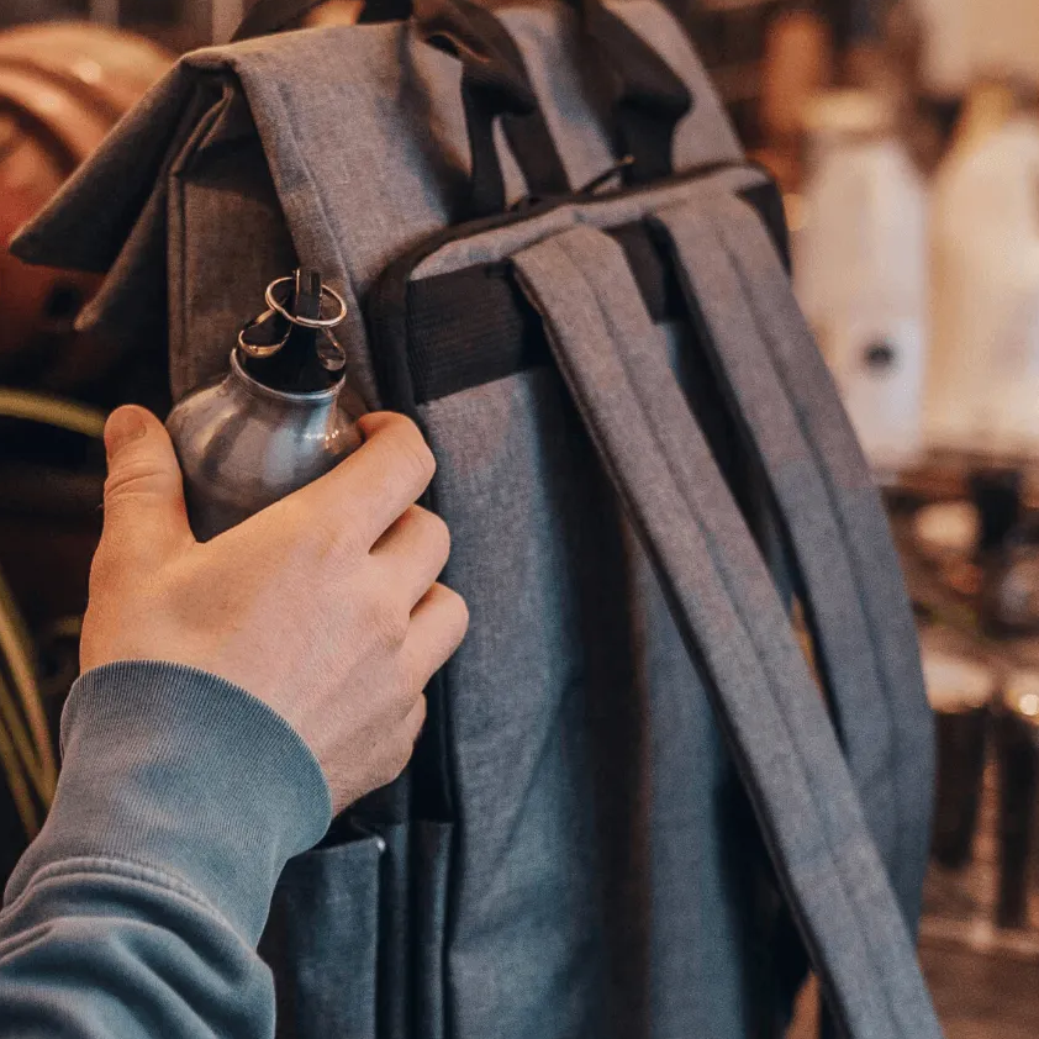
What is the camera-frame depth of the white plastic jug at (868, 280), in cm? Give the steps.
Edge pixels: (877, 93), (877, 467)
Real size parallel to the image plane ≈ 39.0 cm
Apparent size = 467 − 93 = 374 px
Focal length ≈ 1930 px
Distance from the camera = focal length × real size / apparent size = 1930 × 39.0 / 374 = 201.3 cm
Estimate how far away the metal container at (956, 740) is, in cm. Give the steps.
Edge pixels: (945, 648), (956, 871)
Real size parallel to the image plane ≈ 14.3 cm
Apparent size = √((956 − 945)² + (871 − 648)²) = 223 px
Distance from the camera = focal length × real size / apparent size = 1930 × 14.3 / 223 = 123.8 cm
